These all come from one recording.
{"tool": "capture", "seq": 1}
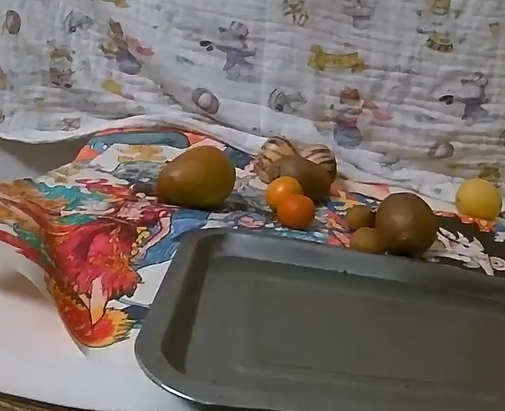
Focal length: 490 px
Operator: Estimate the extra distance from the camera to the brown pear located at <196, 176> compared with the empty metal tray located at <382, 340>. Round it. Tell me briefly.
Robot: 15 cm more distance.
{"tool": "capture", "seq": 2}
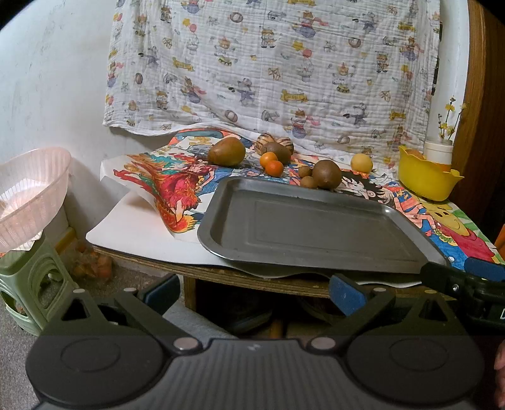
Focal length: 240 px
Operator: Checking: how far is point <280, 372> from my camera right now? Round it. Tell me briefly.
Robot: It's 5 cm away.
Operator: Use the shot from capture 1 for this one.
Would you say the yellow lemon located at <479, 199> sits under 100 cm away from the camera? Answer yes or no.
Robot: yes
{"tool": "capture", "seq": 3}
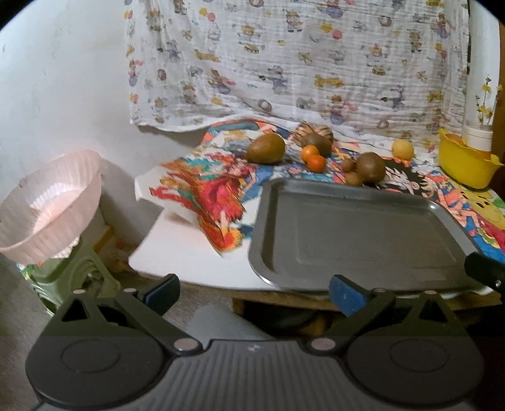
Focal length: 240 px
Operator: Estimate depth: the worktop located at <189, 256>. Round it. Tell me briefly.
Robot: The depth is 23 cm.
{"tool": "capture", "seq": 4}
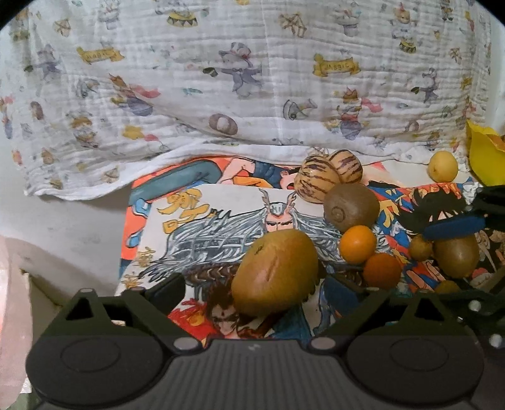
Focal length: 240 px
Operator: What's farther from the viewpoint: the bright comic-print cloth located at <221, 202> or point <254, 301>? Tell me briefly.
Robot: I think the bright comic-print cloth located at <221, 202>.
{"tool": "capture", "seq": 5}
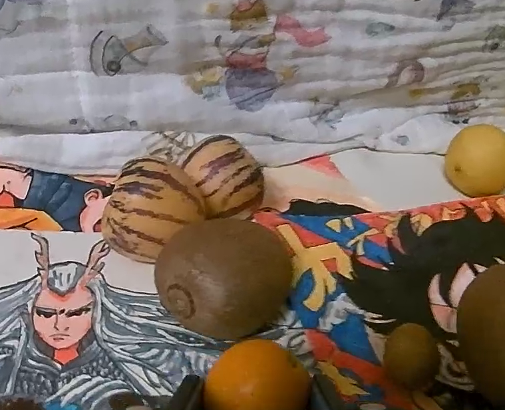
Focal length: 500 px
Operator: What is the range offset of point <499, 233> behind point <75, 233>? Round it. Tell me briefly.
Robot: Approximately 4 cm.
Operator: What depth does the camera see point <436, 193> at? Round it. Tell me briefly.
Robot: About 35 cm from the camera.
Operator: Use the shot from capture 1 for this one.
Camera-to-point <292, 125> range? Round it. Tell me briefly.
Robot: Around 62 cm.
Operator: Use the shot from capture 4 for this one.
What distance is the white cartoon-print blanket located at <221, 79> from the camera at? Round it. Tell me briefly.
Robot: It's roughly 25 cm from the lens.
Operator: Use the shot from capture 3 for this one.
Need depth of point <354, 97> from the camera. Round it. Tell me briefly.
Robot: Somewhere near 48 cm.
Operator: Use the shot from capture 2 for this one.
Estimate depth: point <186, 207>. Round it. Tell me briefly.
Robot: The camera is 28 cm from point <186, 207>.
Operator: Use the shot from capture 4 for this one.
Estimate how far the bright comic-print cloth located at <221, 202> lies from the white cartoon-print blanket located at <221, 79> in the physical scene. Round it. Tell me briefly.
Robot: Close to 15 cm.
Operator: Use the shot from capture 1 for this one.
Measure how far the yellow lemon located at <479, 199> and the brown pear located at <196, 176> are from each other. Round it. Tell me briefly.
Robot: Estimated: 34 cm.
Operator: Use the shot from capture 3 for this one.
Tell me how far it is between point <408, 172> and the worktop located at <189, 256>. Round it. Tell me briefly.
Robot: It's about 46 cm.
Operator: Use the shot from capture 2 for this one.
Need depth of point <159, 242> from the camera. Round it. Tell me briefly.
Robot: Its depth is about 22 cm.
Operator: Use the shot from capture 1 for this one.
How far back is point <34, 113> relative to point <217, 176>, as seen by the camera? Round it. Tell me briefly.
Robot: Around 21 cm, I think.
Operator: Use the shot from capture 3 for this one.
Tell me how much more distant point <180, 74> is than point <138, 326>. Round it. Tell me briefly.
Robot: About 45 cm.
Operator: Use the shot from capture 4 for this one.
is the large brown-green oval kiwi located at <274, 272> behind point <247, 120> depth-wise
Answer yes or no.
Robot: no
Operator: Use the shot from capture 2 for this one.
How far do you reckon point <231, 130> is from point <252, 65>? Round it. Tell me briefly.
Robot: Best guess: 18 cm.
